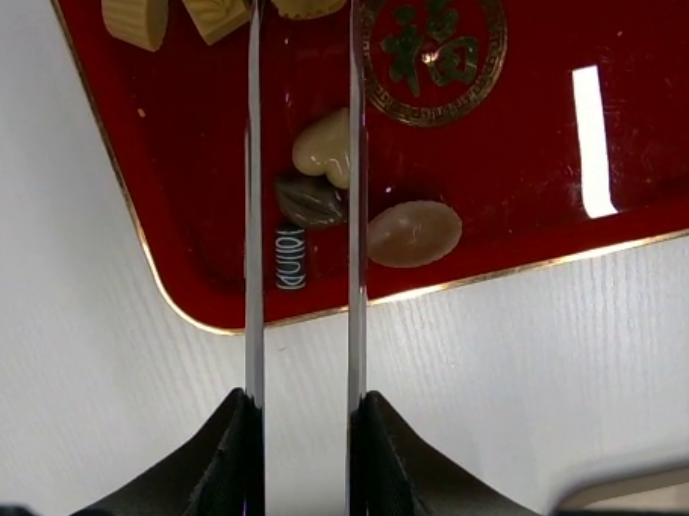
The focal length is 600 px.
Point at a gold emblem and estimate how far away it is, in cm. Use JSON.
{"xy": [430, 71], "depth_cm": 21.4}
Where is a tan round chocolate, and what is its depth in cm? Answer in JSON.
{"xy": [414, 233], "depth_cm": 22.1}
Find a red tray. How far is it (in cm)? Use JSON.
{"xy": [626, 112], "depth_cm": 21.7}
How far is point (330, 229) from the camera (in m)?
0.24
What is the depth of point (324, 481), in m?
0.29
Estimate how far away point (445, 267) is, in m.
0.23
